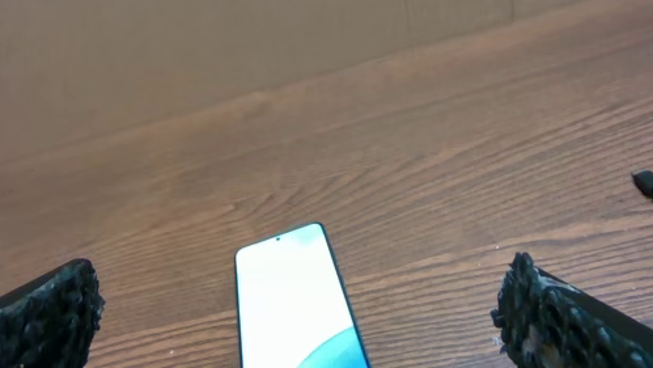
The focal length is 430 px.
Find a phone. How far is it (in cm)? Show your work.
Location: (299, 329)
Edges: (239, 328), (345, 293)
Apparent size = sqrt((345 - 239)**2 + (328 - 293)**2) = 112 px
True size ~ 7.4 cm
Distance from the camera = focal length * true size / apparent size = 430 * 7.4 / 112 = 28.4 cm
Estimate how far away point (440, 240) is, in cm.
30.7
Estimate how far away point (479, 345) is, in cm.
23.8
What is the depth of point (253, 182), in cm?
43.3
